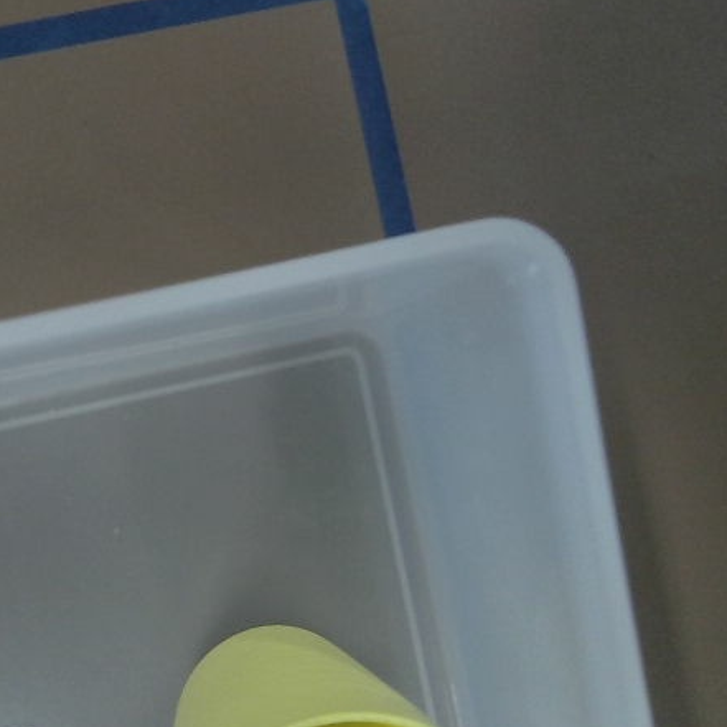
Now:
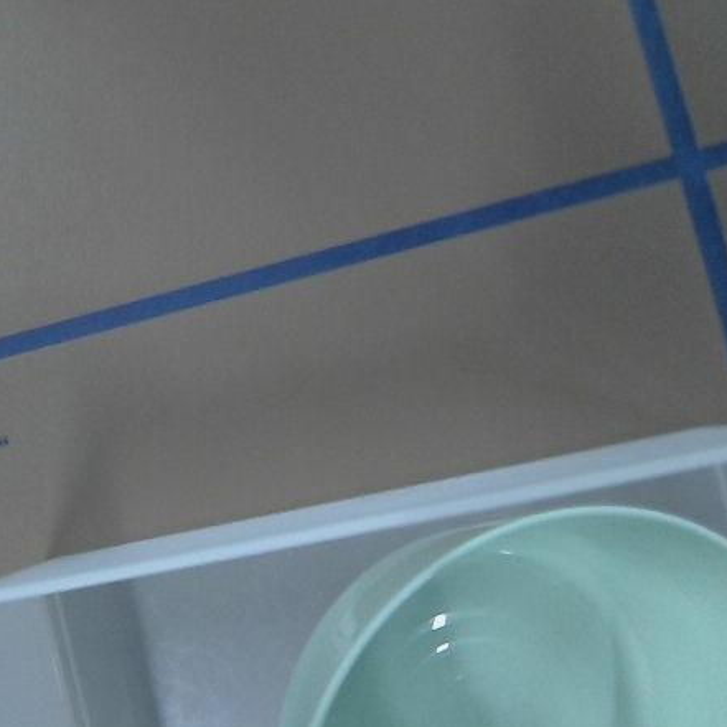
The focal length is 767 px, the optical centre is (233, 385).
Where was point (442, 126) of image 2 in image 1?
out of view
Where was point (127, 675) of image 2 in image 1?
out of view
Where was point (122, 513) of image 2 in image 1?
out of view
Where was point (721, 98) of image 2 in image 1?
out of view
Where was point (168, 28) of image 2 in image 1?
out of view
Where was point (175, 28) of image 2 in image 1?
out of view
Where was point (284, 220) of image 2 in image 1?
out of view
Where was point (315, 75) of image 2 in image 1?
out of view
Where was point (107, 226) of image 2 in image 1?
out of view
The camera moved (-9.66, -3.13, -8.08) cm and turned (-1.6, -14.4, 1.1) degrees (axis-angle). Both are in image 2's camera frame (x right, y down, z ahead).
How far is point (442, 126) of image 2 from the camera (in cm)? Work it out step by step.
Same point in image 1: out of view, so can't triangulate
Depth by eye ≈ 32.2 cm
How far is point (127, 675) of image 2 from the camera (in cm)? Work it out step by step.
Same point in image 1: out of view, so can't triangulate
Depth by eye ≈ 34.8 cm
